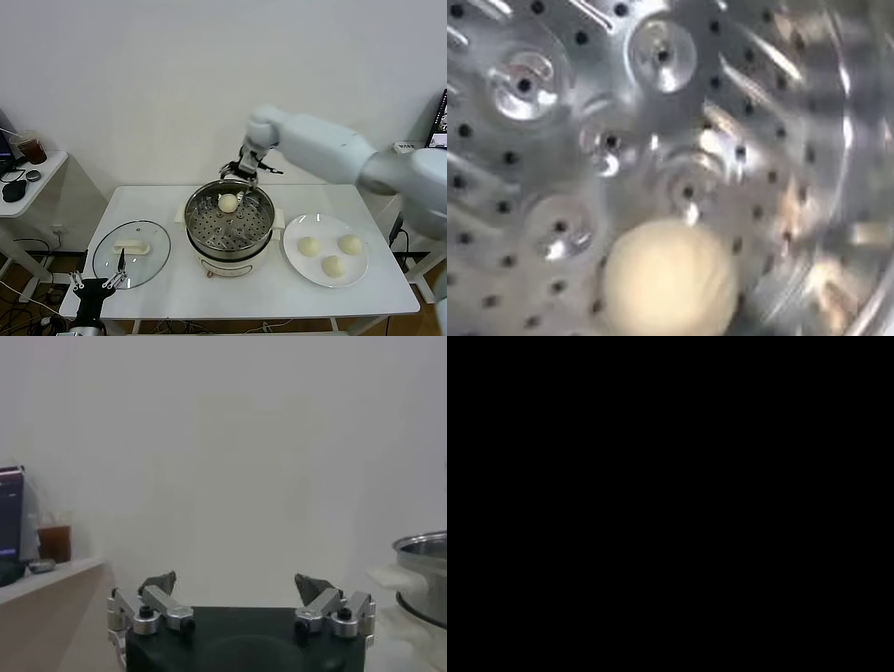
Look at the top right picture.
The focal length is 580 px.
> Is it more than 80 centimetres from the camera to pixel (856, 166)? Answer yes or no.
no
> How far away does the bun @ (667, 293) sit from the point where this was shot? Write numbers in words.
twenty-eight centimetres
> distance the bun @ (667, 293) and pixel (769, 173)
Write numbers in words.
ten centimetres
